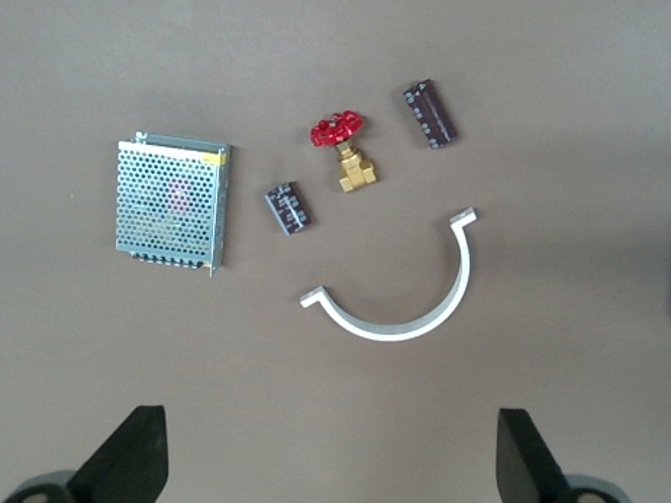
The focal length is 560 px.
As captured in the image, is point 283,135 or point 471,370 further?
point 471,370

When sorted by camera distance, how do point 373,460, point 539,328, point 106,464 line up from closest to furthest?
point 106,464 < point 539,328 < point 373,460

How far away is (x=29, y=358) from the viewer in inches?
26.06

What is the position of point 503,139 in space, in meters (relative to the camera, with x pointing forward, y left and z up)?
(0.540, -0.166, 0.110)

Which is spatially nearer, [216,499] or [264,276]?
[264,276]

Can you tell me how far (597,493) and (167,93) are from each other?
0.543m

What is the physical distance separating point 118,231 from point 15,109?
0.168 m

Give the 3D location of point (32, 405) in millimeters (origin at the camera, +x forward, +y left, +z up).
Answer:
(679, 352, -178)

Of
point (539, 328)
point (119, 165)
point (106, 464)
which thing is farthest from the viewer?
point (539, 328)

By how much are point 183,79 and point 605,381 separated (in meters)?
0.545

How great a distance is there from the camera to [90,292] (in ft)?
2.070

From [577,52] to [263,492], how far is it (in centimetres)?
59.3

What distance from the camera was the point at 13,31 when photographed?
1.835ft

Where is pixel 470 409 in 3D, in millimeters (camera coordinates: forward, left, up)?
(625, -151, -176)

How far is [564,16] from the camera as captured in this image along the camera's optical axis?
1.651ft

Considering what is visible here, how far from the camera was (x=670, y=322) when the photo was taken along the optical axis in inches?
22.64

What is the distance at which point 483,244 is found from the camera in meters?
0.571

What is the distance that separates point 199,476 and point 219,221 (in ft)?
1.056

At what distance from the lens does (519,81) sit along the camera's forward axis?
52.4 cm

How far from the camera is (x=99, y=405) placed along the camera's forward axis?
67.0 cm

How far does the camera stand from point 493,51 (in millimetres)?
518

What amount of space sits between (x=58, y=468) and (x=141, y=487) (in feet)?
2.164

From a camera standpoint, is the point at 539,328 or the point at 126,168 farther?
the point at 539,328
